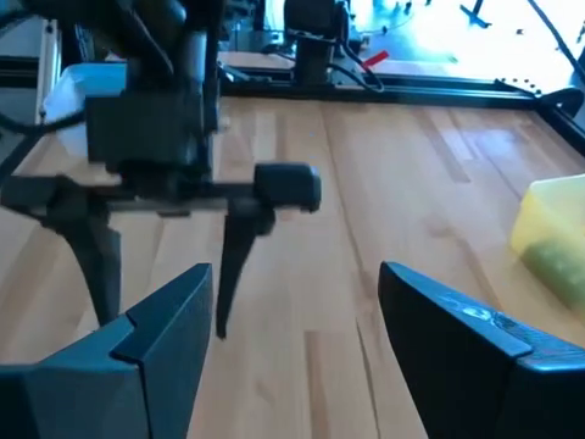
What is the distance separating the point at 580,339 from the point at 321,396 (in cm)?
22.5

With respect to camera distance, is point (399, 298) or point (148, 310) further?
point (399, 298)

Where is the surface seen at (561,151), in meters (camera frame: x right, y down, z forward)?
(0.372, -0.094, 0.568)

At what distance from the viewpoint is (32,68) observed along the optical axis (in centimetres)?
59.6

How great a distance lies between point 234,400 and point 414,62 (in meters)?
0.690

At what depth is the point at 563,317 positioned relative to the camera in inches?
13.89

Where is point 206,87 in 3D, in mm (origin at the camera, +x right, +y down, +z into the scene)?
(-54, -82, 243)

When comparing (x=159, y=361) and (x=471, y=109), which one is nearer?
(x=159, y=361)

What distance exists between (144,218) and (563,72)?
3690 mm

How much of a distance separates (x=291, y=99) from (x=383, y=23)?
3.577 m

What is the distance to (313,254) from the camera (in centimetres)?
38.2

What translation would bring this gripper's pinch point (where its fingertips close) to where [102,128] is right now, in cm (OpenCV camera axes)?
(-9.3, -6.0, 7.0)

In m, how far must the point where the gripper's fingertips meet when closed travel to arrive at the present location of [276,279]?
0.248

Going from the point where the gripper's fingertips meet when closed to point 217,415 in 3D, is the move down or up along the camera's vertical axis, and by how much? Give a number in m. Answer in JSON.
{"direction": "down", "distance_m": 0.114}

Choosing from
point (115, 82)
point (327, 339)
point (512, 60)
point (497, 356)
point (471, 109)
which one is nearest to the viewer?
point (497, 356)

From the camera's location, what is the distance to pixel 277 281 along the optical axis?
0.354 metres

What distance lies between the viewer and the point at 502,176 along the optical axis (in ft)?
1.676

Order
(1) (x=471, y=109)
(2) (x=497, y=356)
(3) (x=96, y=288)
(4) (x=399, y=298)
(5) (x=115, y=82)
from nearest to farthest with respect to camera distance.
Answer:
1. (2) (x=497, y=356)
2. (4) (x=399, y=298)
3. (3) (x=96, y=288)
4. (5) (x=115, y=82)
5. (1) (x=471, y=109)

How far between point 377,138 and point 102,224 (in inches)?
16.18

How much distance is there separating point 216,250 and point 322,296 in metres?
0.109

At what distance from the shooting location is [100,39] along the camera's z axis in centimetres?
19.8

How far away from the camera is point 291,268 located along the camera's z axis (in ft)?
1.202

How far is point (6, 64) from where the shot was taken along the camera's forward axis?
1.975ft

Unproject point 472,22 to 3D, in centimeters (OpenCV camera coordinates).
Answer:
(173.7, -190.7, 390.5)

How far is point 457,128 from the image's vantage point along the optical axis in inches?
23.37

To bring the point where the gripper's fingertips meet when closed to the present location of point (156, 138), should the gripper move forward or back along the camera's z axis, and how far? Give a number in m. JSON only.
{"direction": "forward", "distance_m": 0.072}

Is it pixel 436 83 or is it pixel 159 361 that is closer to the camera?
pixel 159 361
